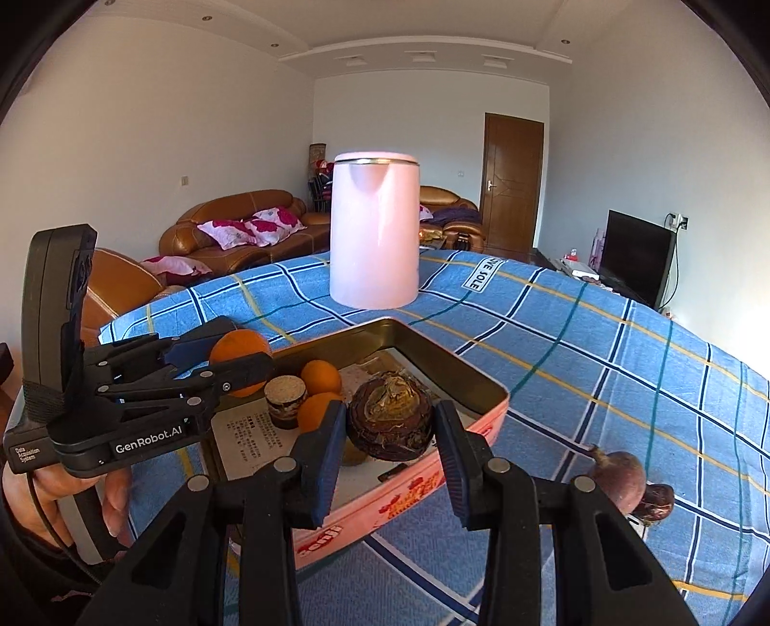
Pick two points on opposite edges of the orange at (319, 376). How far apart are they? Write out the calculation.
Real size ≈ 3.1 cm
Endpoints: (302, 378), (340, 375)
Size in the image = √((340 - 302)² + (378 - 375)²) = 38 px
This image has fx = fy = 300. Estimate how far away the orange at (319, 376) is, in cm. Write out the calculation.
Distance = focal length × real size / size in the image = 300 × 3.1 / 38 = 24.5 cm
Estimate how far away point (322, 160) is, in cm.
376.6
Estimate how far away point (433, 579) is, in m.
0.12
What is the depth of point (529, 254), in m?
3.92
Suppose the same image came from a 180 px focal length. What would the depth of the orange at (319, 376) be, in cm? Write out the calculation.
Distance = focal length × real size / size in the image = 180 × 3.1 / 38 = 14.7 cm
